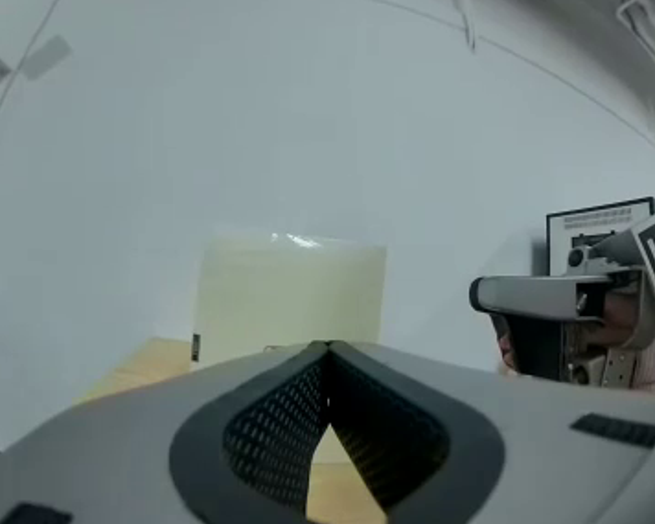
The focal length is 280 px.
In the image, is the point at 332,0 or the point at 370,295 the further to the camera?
the point at 332,0

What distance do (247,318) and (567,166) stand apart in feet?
5.334

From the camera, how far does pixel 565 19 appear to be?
3.959 ft

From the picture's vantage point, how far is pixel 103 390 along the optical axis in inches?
16.54

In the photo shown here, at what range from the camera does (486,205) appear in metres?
0.963

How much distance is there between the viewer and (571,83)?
3.756 ft

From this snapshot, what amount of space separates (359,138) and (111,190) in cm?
79.3

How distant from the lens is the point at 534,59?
1065 mm

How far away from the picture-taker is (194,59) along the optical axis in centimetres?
71.3

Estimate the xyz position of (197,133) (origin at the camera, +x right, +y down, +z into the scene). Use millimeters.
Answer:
(-399, -376, 735)

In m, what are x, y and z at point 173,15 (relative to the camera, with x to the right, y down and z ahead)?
(-0.575, -0.855, 0.679)

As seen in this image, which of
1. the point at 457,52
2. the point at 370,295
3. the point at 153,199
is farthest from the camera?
the point at 457,52

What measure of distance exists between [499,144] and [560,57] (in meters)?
1.104

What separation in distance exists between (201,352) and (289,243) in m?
0.176

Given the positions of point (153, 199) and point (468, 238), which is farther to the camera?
point (468, 238)

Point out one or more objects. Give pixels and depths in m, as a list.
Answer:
- pale folder [295, 295]: 0.351 m

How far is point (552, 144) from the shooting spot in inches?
42.11

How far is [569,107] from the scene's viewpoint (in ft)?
3.695
